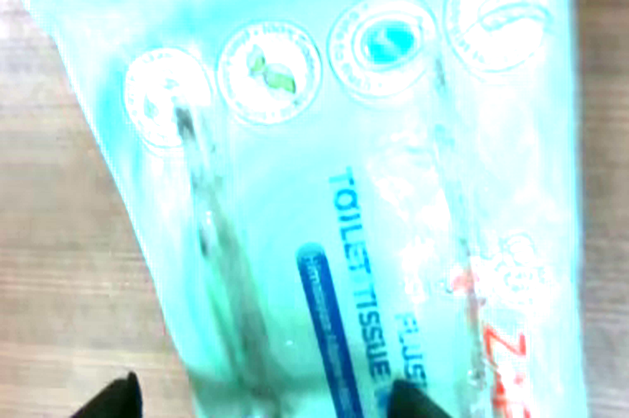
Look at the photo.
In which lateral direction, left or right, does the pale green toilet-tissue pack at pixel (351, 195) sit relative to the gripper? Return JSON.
{"result": "right"}
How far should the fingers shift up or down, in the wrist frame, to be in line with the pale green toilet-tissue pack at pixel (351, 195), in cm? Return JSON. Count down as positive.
{"down_cm": -3.9}
